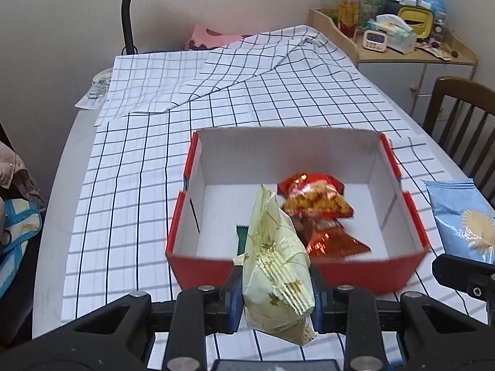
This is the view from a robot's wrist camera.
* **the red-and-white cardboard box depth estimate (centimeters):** 48.3
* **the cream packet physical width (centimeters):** 2.9
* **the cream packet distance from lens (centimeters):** 12.6
